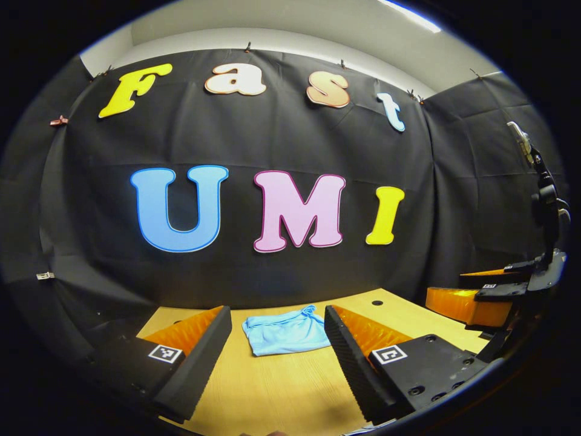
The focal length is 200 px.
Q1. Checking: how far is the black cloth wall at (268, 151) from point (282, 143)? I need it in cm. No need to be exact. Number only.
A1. 6

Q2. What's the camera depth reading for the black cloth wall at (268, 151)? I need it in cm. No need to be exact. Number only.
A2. 63

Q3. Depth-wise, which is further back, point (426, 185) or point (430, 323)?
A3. point (426, 185)

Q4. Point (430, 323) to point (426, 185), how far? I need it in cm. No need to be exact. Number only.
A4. 79

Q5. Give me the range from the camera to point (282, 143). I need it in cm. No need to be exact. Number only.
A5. 64

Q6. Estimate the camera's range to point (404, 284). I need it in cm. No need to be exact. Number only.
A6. 90

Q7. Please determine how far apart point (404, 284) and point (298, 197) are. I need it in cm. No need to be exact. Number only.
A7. 82

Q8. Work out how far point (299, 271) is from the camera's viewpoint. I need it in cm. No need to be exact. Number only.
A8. 73

